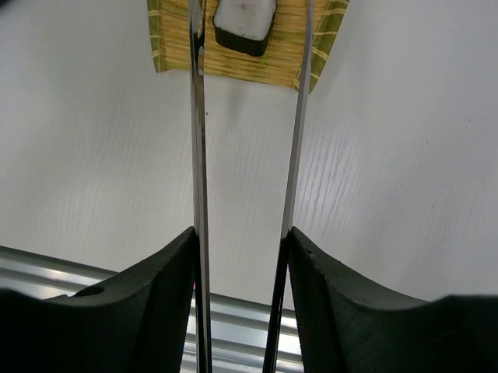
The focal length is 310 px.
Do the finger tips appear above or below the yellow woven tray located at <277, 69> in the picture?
Below
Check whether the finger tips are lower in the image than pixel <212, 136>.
Yes
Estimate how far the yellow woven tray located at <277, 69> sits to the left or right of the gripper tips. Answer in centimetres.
3 centimetres right
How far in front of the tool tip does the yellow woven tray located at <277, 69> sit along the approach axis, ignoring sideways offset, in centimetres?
Around 15 centimetres
